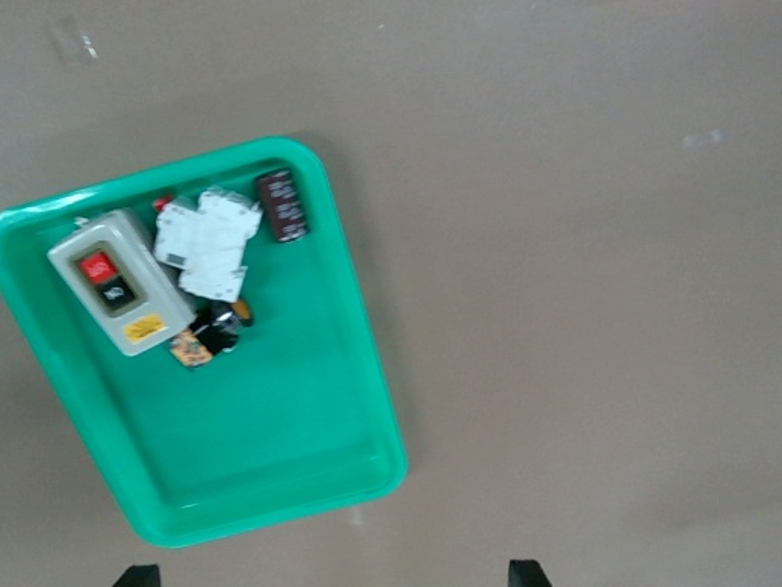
Any idea how wide the green tray is? Answer: 26.3 centimetres, roughly.
